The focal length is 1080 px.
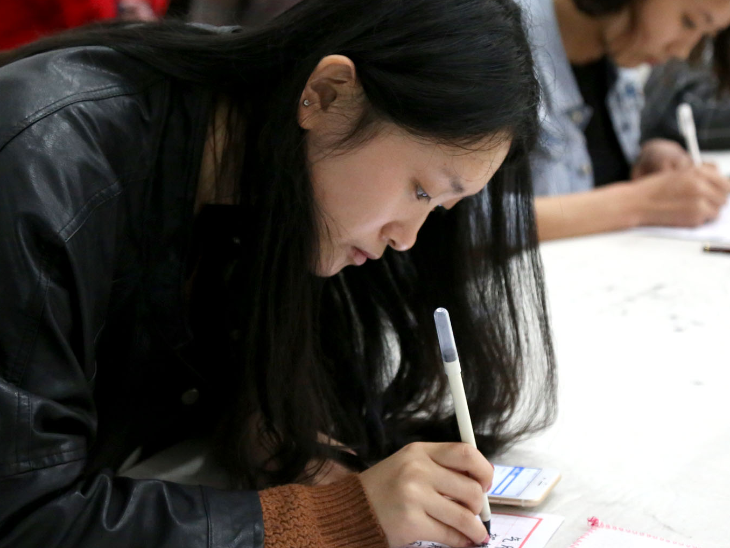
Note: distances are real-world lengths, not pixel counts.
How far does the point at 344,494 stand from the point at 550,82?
926 mm

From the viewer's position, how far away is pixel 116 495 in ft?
2.75

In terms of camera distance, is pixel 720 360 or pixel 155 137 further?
pixel 720 360

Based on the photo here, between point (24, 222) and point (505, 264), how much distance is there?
500mm

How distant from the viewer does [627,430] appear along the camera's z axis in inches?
44.2

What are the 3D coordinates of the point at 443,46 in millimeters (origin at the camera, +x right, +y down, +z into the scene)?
(63, -183, 872)

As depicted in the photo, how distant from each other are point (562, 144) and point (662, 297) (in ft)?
1.60

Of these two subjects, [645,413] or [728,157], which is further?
[728,157]

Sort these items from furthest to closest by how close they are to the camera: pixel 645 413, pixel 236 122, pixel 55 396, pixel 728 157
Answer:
pixel 728 157 → pixel 645 413 → pixel 236 122 → pixel 55 396

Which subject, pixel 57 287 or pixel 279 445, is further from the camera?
pixel 279 445

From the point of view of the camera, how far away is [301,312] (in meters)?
0.97

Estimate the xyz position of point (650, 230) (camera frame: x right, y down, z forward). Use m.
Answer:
(0.47, -0.07, 1.80)

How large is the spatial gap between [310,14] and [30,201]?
11.3 inches

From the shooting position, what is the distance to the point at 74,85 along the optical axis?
0.89 m

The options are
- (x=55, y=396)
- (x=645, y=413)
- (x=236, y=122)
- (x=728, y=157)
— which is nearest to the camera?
(x=55, y=396)

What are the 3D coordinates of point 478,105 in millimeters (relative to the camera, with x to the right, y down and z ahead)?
(93, -137, 884)

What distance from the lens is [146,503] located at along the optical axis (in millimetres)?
839

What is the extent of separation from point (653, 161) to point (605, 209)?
35 centimetres

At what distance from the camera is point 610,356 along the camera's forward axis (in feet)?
4.31

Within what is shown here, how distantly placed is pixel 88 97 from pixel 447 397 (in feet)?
1.59

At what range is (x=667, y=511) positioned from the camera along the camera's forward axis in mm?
963

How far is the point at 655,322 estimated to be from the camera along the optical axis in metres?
1.42

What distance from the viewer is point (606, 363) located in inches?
51.0
